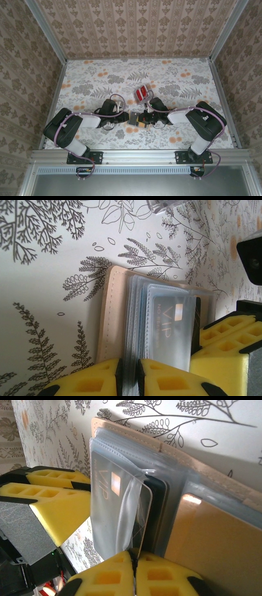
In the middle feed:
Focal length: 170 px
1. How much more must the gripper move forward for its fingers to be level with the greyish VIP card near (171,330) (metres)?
About 0.018 m.
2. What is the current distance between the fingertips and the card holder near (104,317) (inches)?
About 1.2 in.
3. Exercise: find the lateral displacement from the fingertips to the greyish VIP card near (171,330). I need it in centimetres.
2.6 cm right.
